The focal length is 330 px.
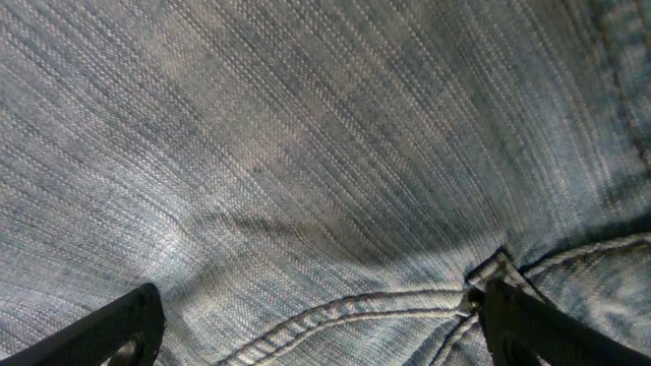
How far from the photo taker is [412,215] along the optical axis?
105 millimetres

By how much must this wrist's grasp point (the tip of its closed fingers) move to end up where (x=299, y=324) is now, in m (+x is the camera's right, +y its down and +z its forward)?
(-0.009, 0.015, 0.019)

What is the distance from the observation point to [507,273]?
114 millimetres

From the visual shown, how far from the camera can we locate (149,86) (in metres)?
0.09

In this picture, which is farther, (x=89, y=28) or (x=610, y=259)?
(x=610, y=259)

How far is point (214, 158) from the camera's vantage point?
0.312 ft

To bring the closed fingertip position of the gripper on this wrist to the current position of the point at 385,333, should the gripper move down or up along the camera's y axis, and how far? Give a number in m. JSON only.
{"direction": "down", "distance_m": 0.020}

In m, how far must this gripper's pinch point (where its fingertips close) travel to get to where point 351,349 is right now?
0.04

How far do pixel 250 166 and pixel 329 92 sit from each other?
3.1cm

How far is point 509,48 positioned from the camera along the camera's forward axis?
91 mm

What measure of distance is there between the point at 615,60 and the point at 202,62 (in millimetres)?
116

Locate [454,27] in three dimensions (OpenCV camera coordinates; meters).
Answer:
(0.034, -0.042, 0.088)

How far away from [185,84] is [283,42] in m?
0.03

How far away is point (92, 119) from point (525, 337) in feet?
0.41

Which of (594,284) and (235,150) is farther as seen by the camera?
(594,284)

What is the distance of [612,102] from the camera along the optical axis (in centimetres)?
9.7

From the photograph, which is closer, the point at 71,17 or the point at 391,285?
the point at 71,17

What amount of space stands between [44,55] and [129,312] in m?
0.07

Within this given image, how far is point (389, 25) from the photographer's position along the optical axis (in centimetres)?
8.7

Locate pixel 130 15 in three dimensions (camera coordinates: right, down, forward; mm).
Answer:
(-49, -42, 82)

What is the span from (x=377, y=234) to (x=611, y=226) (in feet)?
0.26

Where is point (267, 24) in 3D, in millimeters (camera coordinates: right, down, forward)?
(-16, -41, 85)

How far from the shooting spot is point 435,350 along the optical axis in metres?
0.12

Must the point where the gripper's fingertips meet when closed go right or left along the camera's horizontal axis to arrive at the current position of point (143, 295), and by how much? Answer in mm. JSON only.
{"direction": "left", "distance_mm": 47}

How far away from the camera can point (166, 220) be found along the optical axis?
100 millimetres
